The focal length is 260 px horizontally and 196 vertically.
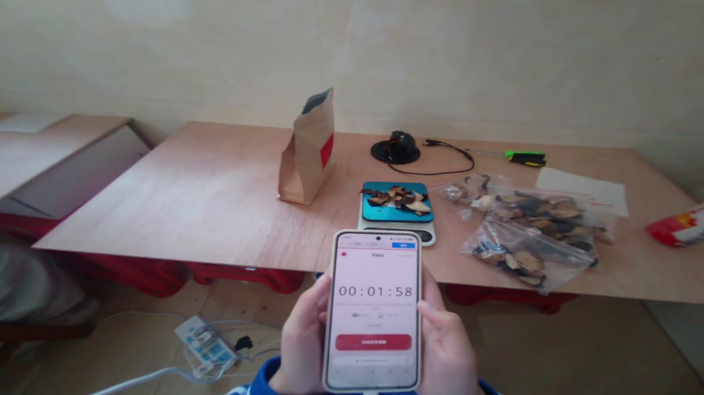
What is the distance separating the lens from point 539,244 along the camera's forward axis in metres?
0.408

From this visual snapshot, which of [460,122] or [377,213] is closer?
[377,213]

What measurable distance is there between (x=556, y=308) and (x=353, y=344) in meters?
1.064

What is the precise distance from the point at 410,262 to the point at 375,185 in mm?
313

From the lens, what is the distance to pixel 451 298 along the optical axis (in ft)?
3.069

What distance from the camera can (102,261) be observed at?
71.4 centimetres

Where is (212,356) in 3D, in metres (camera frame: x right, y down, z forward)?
(-0.410, 0.628, 0.766)

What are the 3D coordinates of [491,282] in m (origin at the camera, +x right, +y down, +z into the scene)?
(0.213, 0.172, 0.386)

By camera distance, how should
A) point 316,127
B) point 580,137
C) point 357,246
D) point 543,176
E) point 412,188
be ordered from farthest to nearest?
1. point 580,137
2. point 543,176
3. point 412,188
4. point 316,127
5. point 357,246

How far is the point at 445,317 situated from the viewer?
184 mm

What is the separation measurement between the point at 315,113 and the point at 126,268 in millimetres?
856

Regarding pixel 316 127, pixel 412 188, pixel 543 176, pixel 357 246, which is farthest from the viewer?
pixel 543 176

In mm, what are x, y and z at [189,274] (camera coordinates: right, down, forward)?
(-618, 391, 1004)

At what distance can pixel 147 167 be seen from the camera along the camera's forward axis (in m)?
0.595

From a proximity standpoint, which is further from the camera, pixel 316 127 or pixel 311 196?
pixel 311 196

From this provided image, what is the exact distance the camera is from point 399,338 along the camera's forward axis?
0.679 feet

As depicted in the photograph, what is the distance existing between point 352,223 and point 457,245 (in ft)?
0.625

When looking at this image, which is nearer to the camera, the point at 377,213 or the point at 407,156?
the point at 377,213

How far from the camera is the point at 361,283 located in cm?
21.6

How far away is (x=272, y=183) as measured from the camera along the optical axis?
0.561m

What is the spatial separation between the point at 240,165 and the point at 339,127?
27.1 centimetres

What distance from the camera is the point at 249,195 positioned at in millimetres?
532

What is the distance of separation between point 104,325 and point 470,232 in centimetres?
122.5
